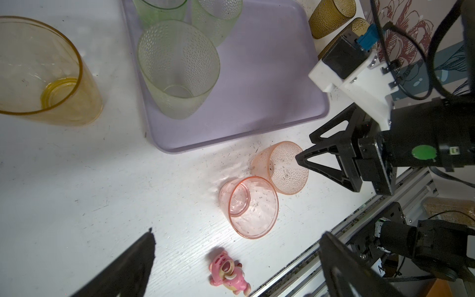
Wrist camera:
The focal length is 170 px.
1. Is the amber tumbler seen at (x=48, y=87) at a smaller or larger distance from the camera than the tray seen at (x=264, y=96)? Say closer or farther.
closer
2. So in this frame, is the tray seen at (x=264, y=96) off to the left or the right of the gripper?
right
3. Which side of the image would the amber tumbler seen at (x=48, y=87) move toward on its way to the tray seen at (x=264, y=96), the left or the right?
right
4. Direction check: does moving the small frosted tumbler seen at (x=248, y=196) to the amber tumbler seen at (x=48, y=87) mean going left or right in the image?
left
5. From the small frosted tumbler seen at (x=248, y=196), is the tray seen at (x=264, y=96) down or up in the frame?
up
